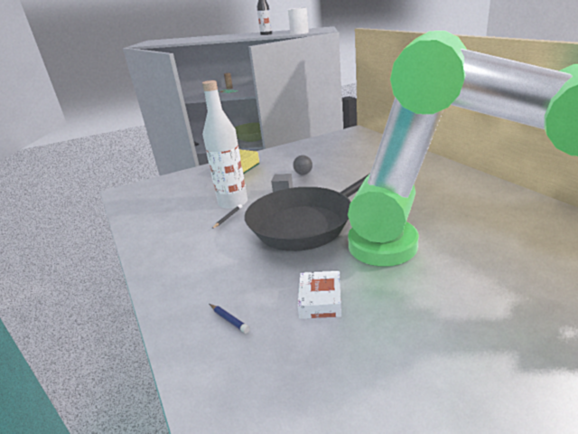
measured distance the pan at pixel (301, 216) to the ball at pixel (302, 165): 0.236m
the spot at (308, 203) z distance from camera: 1.004m
spatial distance the bottle at pixel (222, 152) to the cube at pixel (282, 182): 0.169m
